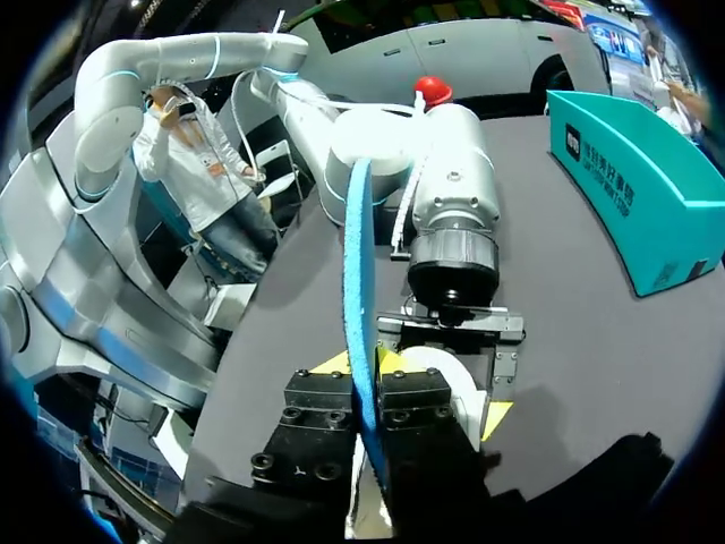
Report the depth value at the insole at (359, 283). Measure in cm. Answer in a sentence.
Along the camera's viewing axis, the insole at (359, 283) is 9.1 centimeters out.
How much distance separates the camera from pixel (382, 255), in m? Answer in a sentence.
Relative to the camera, pixel (382, 255) sits at a depth of 0.362 meters.
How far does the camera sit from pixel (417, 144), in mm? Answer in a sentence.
Pixel (417, 144) lies at roughly 252 millimeters from the camera.
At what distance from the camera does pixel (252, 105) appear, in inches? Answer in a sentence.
Pixel (252, 105) lies at roughly 84.8 inches from the camera.
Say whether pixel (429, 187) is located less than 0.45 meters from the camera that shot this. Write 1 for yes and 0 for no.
1
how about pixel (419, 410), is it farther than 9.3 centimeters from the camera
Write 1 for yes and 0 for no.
0
